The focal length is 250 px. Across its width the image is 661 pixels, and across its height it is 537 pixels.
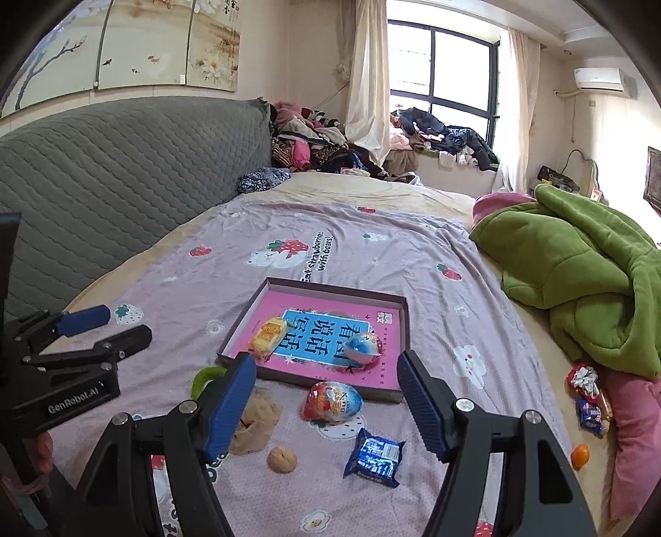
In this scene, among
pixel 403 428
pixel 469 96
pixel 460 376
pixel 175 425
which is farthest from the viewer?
pixel 469 96

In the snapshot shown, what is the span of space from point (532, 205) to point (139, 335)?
0.954 metres

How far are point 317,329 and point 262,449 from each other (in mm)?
241

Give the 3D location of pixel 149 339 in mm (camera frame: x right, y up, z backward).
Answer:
(-134, -38, -154)

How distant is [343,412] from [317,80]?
9.607 ft

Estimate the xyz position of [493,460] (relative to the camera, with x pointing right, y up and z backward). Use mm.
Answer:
(228, -237, -234)

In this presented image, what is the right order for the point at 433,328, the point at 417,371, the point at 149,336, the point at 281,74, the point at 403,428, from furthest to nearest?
the point at 281,74, the point at 433,328, the point at 403,428, the point at 149,336, the point at 417,371

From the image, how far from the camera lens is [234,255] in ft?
2.171

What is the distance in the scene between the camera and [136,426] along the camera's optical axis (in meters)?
0.063

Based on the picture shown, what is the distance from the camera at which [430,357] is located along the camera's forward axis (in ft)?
1.349

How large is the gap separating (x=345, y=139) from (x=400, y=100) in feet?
4.499

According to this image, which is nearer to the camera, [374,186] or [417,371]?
[417,371]

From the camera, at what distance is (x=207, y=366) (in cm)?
37.5

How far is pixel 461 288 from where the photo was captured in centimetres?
57.0

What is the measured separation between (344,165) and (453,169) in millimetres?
1399

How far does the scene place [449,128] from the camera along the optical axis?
2320 mm

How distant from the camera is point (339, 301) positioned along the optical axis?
52.8cm

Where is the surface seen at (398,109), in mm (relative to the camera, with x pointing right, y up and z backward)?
(846, 2177, -2423)

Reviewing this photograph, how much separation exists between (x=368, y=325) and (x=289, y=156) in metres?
1.626

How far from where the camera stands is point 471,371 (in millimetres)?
374

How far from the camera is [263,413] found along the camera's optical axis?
0.276 metres

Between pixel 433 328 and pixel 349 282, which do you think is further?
pixel 349 282

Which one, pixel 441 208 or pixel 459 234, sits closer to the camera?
pixel 459 234
